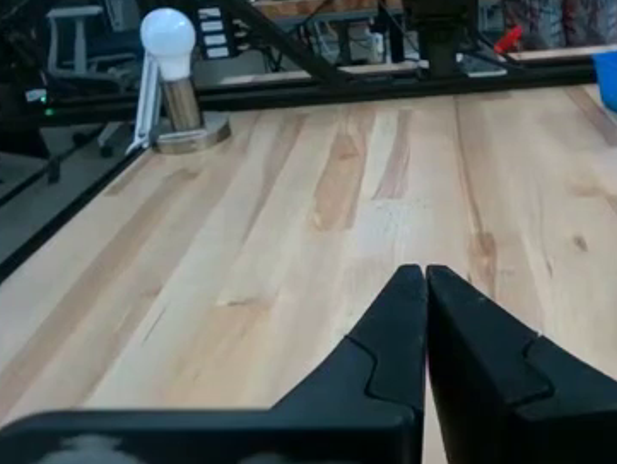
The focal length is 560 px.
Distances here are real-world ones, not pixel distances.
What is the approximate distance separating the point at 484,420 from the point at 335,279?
32.5 cm

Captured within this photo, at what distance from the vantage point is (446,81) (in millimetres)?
692

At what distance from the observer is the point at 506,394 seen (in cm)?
6.1

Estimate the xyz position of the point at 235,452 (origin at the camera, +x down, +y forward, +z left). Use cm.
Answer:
(1.3, 3.5, 0.4)

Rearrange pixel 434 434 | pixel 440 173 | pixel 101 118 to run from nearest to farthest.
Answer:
1. pixel 434 434
2. pixel 440 173
3. pixel 101 118

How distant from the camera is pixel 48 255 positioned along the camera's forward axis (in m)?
0.492

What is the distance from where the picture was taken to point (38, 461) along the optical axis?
0.037m

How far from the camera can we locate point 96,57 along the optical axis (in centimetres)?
274.6

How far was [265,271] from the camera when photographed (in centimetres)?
42.0

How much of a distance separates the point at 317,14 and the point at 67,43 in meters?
1.596

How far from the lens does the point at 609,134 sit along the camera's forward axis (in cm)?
52.4

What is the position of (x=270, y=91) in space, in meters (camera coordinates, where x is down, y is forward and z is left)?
(-0.191, 0.758, 0.048)

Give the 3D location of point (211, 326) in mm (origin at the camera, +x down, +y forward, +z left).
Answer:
(60, 376, 61)

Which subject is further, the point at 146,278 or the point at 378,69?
the point at 378,69

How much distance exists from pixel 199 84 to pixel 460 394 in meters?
0.785

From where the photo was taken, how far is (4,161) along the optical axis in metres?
3.086

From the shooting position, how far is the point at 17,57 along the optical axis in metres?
0.798

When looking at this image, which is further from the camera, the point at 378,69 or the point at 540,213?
the point at 378,69

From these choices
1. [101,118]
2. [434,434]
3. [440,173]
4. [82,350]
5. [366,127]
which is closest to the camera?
[434,434]

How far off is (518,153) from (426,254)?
0.630 feet

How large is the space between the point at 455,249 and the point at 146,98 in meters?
0.447

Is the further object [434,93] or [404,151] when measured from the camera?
[434,93]
